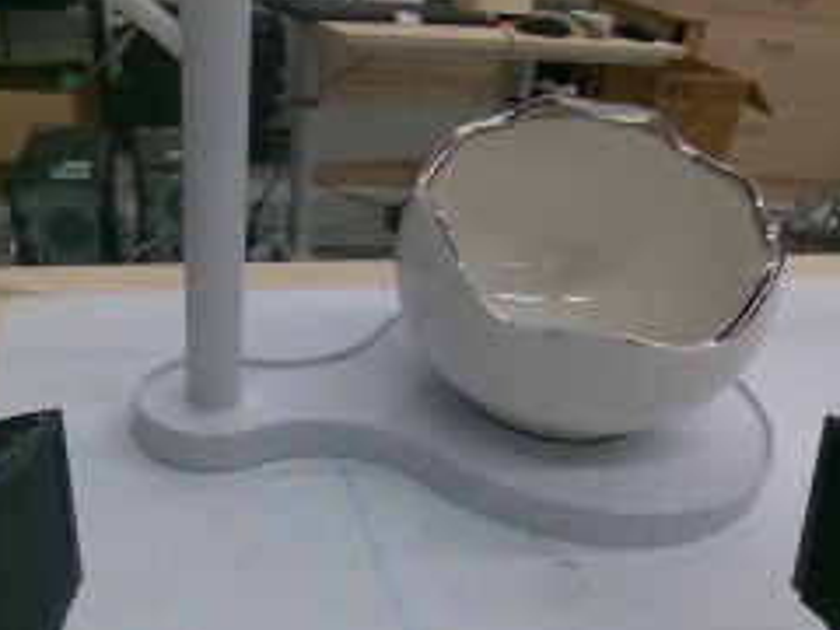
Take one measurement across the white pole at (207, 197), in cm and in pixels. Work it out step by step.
Physical span ≈ 1.9 cm
Edges: (183, 197), (243, 197)
Apparent span = 243 − 183 = 60 px
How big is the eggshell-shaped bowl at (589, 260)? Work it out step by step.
Physical span ≈ 13.4 cm
Edges: (428, 163), (734, 379)
Apparent span = √((734 − 428)² + (379 − 163)²) = 375 px
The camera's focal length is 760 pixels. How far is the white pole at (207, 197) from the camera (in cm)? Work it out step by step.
Distance from the camera = focal length × physical span ÷ apparent span = 760 × 1.9 ÷ 60 = 24.1 cm
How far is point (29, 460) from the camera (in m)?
0.079
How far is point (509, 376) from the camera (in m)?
0.251
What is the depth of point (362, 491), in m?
0.274
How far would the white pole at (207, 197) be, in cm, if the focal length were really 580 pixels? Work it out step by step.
Distance from the camera = focal length × physical span ÷ apparent span = 580 × 1.9 ÷ 60 = 18.4 cm
